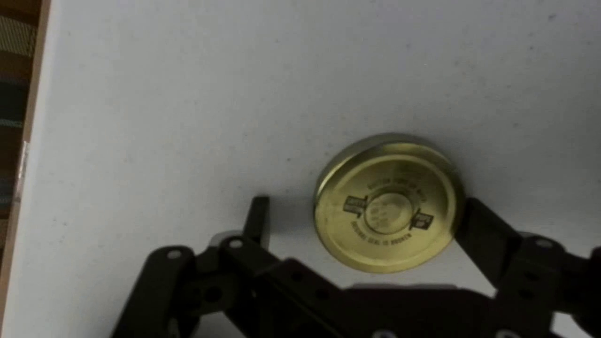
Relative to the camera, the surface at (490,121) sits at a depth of 14.8 cm.
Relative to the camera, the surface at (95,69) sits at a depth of 13.8 cm.
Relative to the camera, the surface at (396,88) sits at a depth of 14.2 cm.
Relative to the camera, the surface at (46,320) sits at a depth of 19.0 cm.
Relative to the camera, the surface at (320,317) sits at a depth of 7.7 cm.
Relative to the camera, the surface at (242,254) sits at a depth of 10.8 cm.
